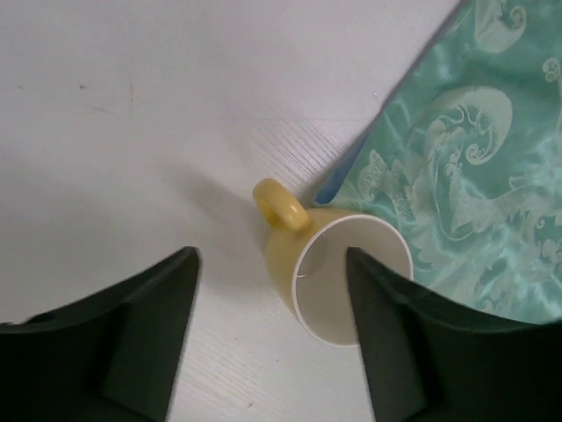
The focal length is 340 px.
Operator: How far ahead of the fingertips is the yellow mug at (309, 242), measured along the gripper's pointing direction?
(a) 25mm (b) 157mm (c) 85mm (d) 46mm
Robot: (a)
Operator: How far should the hand move laterally to line up with the yellow mug at (309, 242)?
(a) 20mm left (b) 20mm right
Robot: (b)
